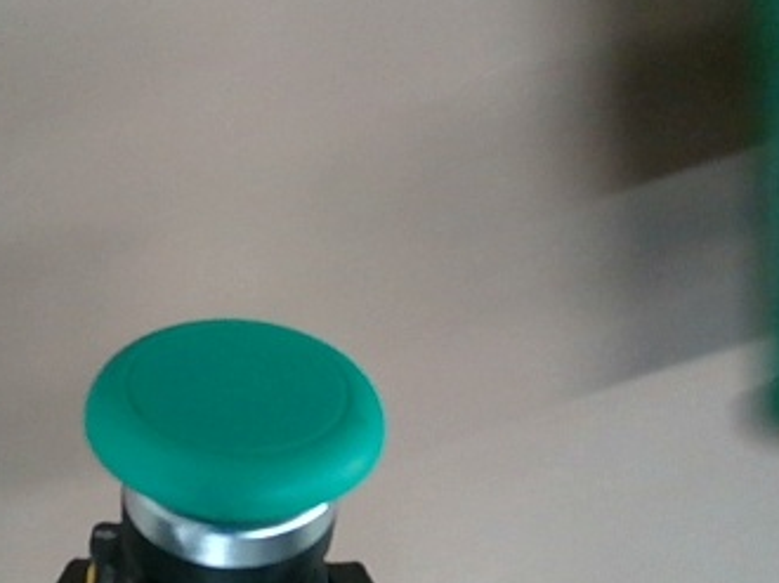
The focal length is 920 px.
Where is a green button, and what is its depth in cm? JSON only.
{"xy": [232, 421], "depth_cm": 11.5}
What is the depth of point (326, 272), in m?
0.273
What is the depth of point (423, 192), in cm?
26.6
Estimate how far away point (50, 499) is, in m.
0.291
